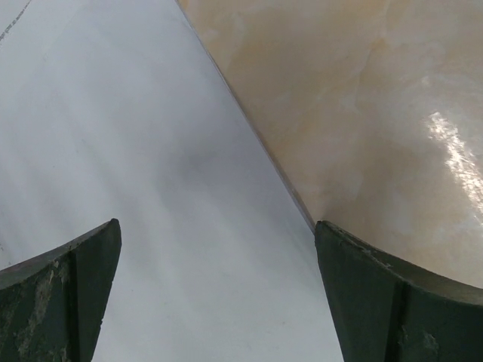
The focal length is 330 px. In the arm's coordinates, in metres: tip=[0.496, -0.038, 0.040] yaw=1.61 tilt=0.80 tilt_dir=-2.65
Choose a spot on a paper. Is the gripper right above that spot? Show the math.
Paper: pixel (95, 132)
Where the gripper would land: (234, 217)
Error right in the image: about -0.087 m
Error up in the image: about 0.041 m
Image right, in the arm's axes = (cos(yaw), sin(yaw)) = (cos(1.61), sin(1.61)) = (-0.039, 0.999)
Image up, in the arm's axes = (-sin(yaw), cos(yaw)) = (-0.999, -0.039)
Move = error right * image right + error up * image up = -0.087 * (-0.039, 0.999) + 0.041 * (-0.999, -0.039) = (-0.038, -0.089) m
New position = tip + move = (0.496, -0.038) + (-0.038, -0.089) = (0.458, -0.127) m
Length of the move = sqrt((-0.038)^2 + (-0.089)^2) = 0.097 m
Lined up (within 0.02 m)? 0.097 >= 0.02, so no
